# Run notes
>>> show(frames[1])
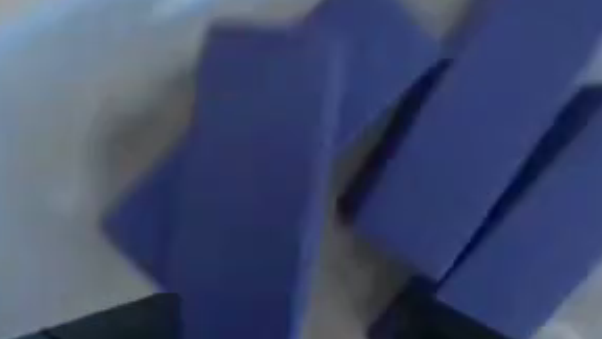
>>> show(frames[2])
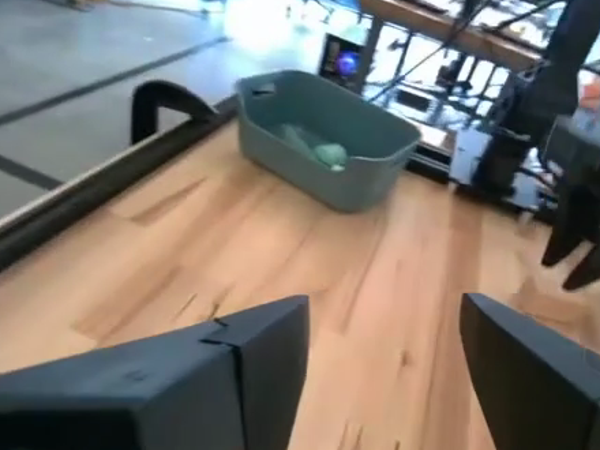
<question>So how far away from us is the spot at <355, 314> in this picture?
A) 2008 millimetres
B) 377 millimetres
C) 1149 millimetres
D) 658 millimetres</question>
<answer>B)</answer>
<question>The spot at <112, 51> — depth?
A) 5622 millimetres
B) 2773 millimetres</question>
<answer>B)</answer>
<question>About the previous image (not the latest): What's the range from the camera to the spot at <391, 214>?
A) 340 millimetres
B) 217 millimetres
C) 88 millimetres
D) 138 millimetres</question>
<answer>D)</answer>
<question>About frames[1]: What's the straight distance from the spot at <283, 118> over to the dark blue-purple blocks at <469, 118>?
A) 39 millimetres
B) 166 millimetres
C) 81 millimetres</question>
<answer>A)</answer>
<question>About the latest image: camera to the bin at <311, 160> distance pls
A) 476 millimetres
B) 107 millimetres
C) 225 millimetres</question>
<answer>A)</answer>
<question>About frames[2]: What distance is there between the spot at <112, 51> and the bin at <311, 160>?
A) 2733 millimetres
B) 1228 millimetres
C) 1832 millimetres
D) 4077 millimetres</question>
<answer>A)</answer>
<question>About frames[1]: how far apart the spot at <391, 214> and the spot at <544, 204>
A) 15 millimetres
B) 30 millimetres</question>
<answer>B)</answer>
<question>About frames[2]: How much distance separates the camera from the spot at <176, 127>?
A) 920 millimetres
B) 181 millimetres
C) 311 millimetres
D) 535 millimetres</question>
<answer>D)</answer>
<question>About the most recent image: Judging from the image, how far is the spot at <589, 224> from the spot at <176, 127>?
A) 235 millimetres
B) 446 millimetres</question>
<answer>B)</answer>
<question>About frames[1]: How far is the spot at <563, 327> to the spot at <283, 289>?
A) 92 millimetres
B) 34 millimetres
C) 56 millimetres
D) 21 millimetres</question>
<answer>A)</answer>
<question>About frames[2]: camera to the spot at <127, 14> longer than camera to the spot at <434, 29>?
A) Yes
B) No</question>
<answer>A)</answer>
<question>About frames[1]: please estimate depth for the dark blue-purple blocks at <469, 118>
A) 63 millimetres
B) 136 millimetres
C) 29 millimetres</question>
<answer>B)</answer>
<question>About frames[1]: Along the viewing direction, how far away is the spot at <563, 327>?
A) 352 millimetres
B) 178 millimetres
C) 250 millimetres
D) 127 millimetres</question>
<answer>B)</answer>
